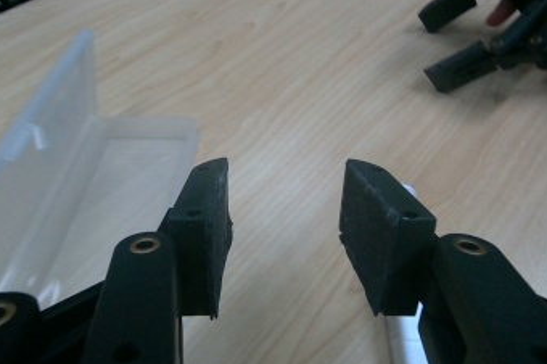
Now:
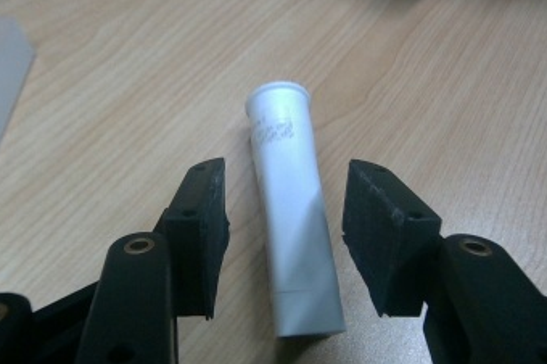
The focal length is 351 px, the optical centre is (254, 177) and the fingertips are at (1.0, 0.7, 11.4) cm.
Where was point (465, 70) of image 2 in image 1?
[538, 172]
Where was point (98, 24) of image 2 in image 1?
[241, 118]
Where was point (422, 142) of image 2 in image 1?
[502, 232]
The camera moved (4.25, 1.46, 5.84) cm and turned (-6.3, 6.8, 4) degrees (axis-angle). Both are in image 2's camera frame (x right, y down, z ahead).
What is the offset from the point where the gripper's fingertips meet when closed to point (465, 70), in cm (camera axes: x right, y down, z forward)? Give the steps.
Same point in image 1: (538, 172)
Lens distortion: small
With the camera's turn undone = (538, 172) rotated by (6.3, -6.8, -4) degrees = (475, 118)
Parallax in y = 118 - 70 = 48 px
Pixels from centre = 118 - 177 = -59 px
Depth = (focal length * move down - pixels from centre * move ahead) / parallax = (351 * 1.46 - (-59) * 5.84) / 48 = (512.46 - (-344.56)) / 48 = 857.02 / 48 = 17.9 cm
Right of the camera = (x - centre x) * depth / focal length = (465 - 254) * 17.9 / 351 = 10.8 cm
Down from the camera = (y - centre y) * depth / focal length = (70 - 177) * 17.9 / 351 = -5.5 cm
From the fingertips = (right, down, depth) - fingertips = (10.8, -5.5, 17.9) - (1.0, 0.7, 11.4) = (9.8, -6.2, 6.5) cm
Between the fingers? no
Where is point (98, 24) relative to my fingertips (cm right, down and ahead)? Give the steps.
Same point in image 1: (241, 118)
Lens distortion: small
With the camera's turn undone = (241, 118) rotated by (6.3, -6.8, -4) degrees = (192, 79)
Parallax in x = 192 - 98 = 94 px
Pixels from centre = 192 - 254 = -62 px
Depth = (focal length * move right - pixels from centre * move ahead) / parallax = (351 * 4.25 - (-62) * 5.84) / 94 = (1491.75 - (-362.08)) / 94 = 1853.83 / 94 = 19.7 cm
Right of the camera = (x - centre x) * depth / focal length = (98 - 254) * 19.7 / 351 = -8.8 cm
Down from the camera = (y - centre y) * depth / focal length = (24 - 177) * 19.7 / 351 = -8.6 cm
From the fingertips = (right, down, depth) - fingertips = (-8.8, -8.6, 19.7) - (1.0, 0.7, 11.4) = (-9.8, -9.3, 8.3) cm
Between the fingers? no
